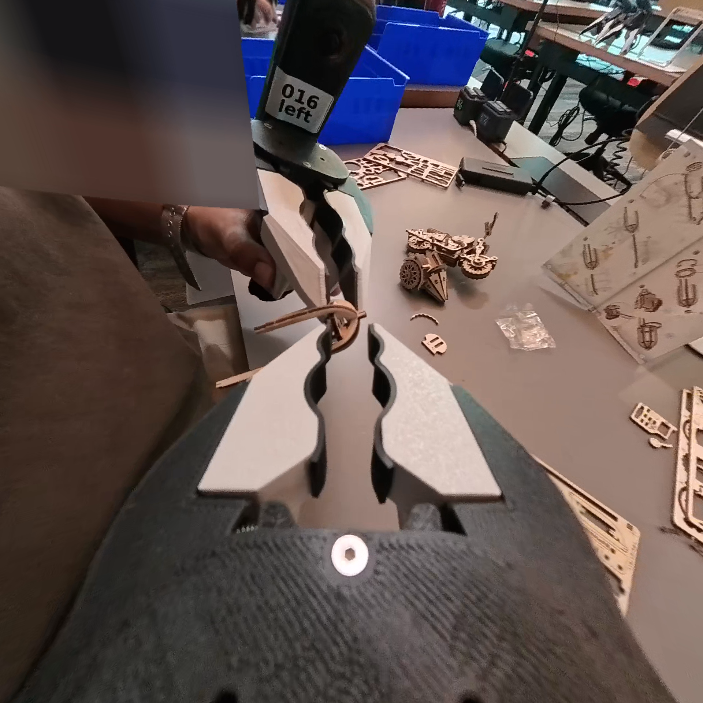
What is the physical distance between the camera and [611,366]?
33.6 centimetres

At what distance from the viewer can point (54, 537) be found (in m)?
0.145

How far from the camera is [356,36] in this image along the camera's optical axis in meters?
0.164

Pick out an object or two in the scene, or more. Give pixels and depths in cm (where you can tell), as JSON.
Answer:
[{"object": "grey table", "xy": [456, 380]}, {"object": "plastic bag", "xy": [525, 331], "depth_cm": 35.1}, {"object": "wooden motorcycle model", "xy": [449, 250], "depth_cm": 37.4}, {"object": "instruction sheet", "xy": [647, 266], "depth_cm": 33.9}]

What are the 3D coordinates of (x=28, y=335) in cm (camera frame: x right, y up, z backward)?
(-17.0, 0.8, -15.5)

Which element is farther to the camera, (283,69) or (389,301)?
(389,301)

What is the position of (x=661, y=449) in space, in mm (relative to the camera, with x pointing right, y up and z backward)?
(299, -94, -284)

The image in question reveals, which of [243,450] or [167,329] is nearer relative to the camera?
[243,450]

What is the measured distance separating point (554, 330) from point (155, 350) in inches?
16.49

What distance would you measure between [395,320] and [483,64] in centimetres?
336.4

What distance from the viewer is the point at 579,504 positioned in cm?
24.5

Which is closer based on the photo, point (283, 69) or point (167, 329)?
point (283, 69)

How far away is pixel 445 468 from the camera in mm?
68

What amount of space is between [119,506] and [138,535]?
0.527 ft

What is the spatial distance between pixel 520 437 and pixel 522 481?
0.813 feet

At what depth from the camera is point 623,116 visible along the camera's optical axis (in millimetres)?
1502

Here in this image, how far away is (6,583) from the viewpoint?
5.02 inches

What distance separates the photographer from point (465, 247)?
37.3 cm
